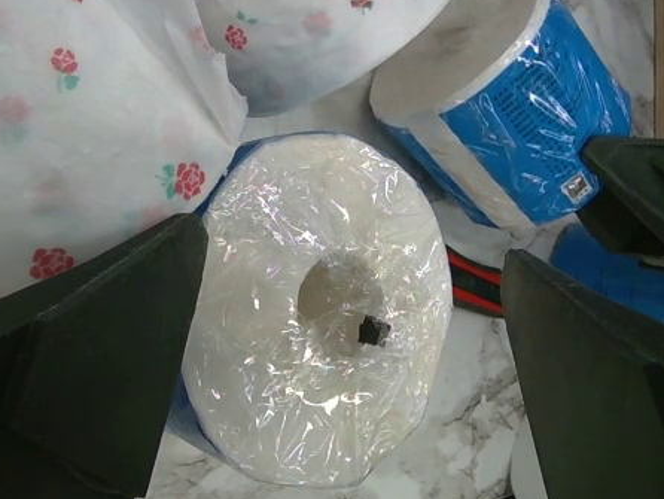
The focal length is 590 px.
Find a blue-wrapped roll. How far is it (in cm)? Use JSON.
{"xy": [498, 94], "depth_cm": 26.8}
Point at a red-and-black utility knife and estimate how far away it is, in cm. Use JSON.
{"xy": [474, 280], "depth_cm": 37.7}
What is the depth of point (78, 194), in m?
0.127
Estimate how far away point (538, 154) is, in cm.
28.4
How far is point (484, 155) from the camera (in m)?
0.286
